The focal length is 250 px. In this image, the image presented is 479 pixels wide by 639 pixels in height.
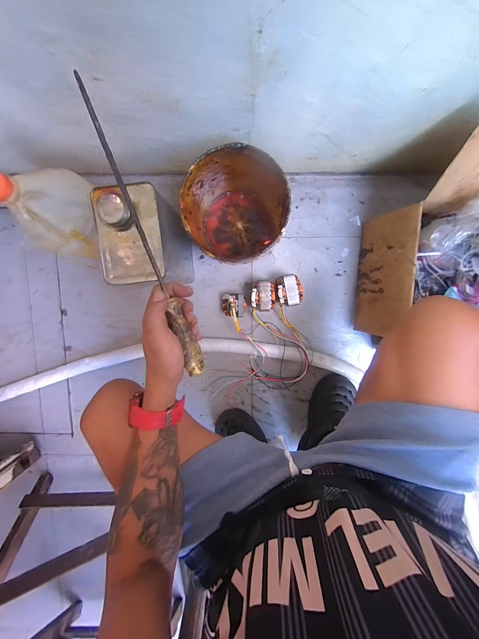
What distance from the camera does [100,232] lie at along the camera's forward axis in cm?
41.4

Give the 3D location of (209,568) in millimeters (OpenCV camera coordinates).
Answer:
(-42, 354, 356)

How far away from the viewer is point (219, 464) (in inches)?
15.83

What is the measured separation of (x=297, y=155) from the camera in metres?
0.535

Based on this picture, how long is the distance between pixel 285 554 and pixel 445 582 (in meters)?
0.130

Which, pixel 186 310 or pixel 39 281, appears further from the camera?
pixel 39 281

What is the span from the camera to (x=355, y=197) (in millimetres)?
629

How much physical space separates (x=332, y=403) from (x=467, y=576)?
42.5 centimetres

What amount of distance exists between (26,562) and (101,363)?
2.315 feet

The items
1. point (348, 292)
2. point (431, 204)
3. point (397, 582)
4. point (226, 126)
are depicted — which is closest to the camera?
point (397, 582)

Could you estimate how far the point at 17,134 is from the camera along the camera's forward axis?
47.0 cm

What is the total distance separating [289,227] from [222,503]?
592 millimetres

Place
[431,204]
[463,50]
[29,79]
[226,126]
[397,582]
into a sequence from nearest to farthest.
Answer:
[397,582] < [463,50] < [29,79] < [226,126] < [431,204]

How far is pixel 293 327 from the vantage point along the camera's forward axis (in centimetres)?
65.5

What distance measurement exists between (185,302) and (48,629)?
1.037 m

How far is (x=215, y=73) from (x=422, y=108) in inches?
12.92

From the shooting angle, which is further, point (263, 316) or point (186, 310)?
point (263, 316)

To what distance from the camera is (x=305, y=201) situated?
0.631m

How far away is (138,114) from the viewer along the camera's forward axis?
16.13 inches

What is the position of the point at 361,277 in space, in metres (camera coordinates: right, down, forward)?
(0.309, -0.106, 0.636)

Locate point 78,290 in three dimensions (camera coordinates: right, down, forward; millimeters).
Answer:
(-433, -79, 675)

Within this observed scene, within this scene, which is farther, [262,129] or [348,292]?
[348,292]

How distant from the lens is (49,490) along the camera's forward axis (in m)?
0.742
